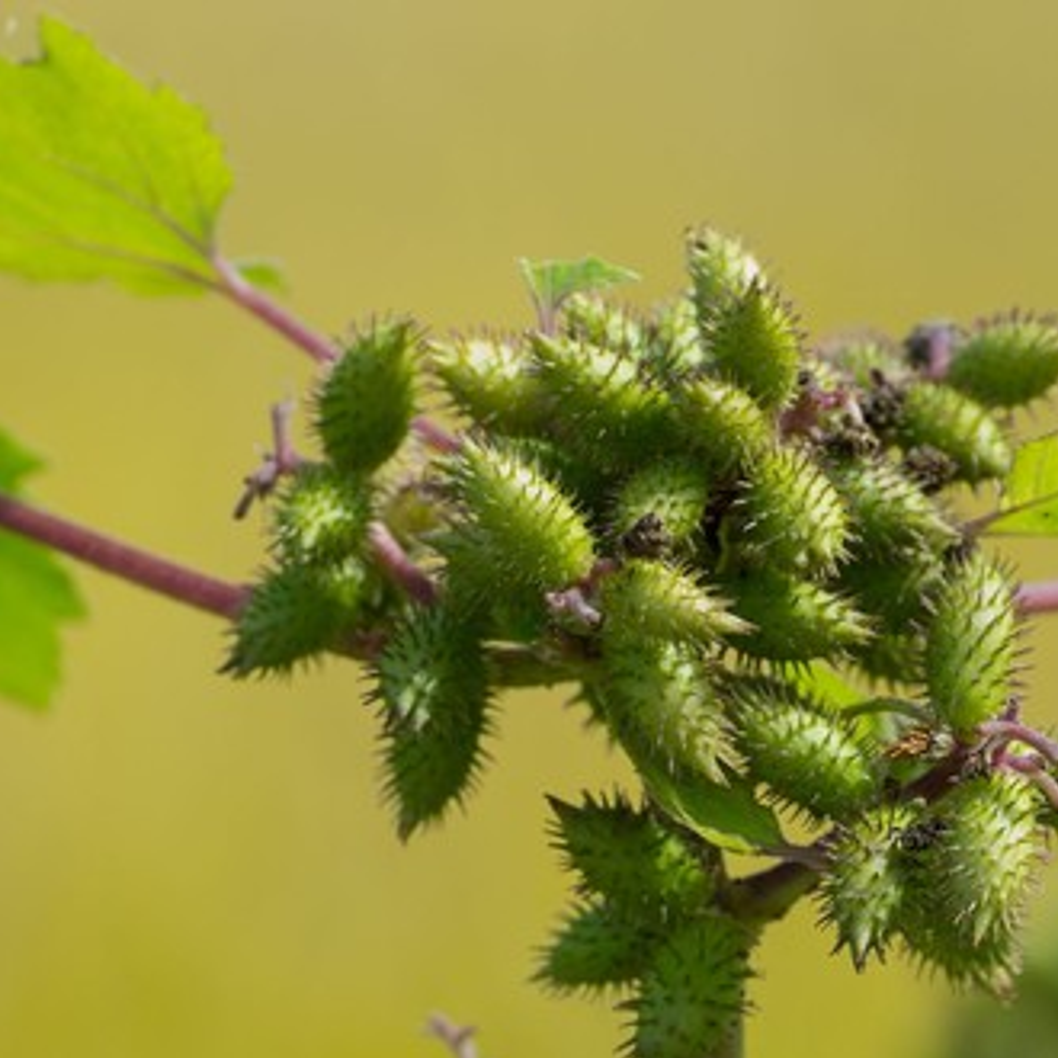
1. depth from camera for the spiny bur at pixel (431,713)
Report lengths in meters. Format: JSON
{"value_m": 0.467}
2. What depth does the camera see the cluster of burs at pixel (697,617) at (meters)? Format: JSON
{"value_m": 0.455}
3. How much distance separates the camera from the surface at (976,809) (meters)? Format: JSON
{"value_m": 0.449}
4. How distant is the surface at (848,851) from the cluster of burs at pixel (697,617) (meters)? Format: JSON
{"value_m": 0.026}
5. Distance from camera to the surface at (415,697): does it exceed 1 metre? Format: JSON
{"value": false}
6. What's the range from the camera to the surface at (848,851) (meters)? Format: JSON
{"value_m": 0.451}
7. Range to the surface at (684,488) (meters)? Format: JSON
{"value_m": 0.465}
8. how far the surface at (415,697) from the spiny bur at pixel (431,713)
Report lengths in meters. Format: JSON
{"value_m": 0.003}
